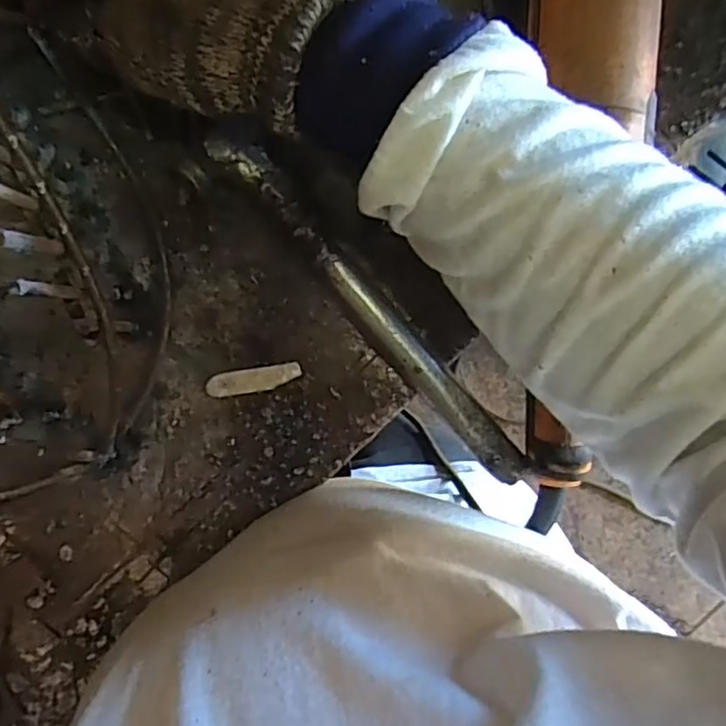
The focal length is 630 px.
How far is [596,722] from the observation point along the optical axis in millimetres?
181

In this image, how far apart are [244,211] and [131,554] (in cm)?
18.7

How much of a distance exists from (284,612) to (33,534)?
158 millimetres

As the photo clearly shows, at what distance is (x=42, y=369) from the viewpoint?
0.322 metres

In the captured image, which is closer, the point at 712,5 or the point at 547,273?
the point at 547,273

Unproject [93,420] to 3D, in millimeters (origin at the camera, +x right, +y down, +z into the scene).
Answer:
(-137, 29, 322)

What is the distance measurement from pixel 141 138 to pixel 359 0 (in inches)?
5.91

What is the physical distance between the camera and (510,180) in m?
0.214

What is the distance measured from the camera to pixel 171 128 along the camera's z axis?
0.318 meters

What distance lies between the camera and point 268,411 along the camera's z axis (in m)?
0.334

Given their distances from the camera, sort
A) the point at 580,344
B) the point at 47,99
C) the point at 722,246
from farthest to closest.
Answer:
the point at 47,99
the point at 580,344
the point at 722,246

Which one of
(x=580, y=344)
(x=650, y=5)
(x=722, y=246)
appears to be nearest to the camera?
(x=722, y=246)

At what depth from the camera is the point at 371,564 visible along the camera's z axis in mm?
257

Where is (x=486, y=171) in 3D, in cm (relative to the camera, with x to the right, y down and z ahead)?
(4.2, -6.5, 21.6)

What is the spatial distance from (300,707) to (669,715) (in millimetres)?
114

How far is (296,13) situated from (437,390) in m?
0.186

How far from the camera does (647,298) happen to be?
206 millimetres

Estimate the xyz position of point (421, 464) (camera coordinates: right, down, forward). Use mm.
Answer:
(45, 78, 492)

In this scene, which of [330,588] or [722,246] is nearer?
[722,246]

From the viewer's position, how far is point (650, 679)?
18.7cm

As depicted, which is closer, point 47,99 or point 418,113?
point 418,113

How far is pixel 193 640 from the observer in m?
0.242

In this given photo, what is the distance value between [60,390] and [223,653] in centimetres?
16.3
